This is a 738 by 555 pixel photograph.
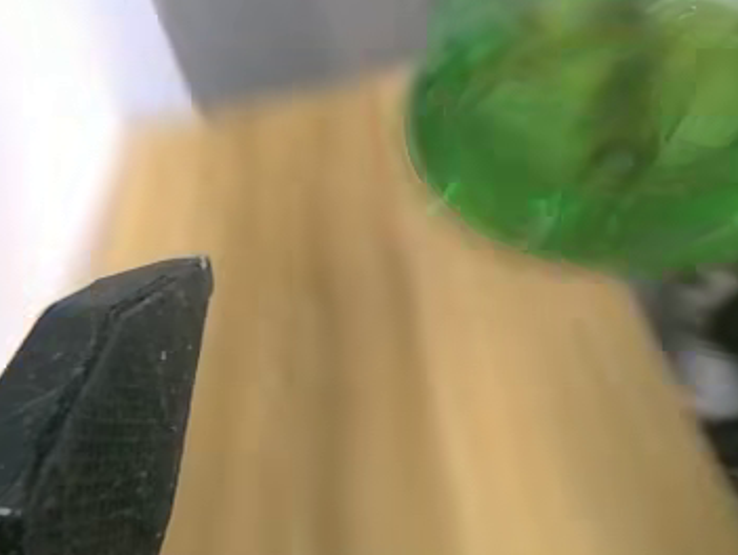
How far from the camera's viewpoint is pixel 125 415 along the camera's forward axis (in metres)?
0.077

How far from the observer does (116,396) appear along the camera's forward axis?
0.247 feet

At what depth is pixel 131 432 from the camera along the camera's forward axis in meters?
0.078

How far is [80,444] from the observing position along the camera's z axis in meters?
0.069

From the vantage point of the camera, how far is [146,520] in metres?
0.081

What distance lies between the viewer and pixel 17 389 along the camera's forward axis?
0.070m

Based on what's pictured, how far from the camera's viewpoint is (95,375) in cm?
7.2

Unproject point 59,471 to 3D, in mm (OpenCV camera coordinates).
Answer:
(-23, 15, 66)

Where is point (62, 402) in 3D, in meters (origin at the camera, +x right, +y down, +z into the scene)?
(-0.024, 0.010, 0.069)

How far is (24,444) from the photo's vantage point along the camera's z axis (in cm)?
6.5

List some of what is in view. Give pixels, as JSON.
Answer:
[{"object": "wooden table", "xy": [387, 511]}, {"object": "green bottle", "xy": [631, 112]}]
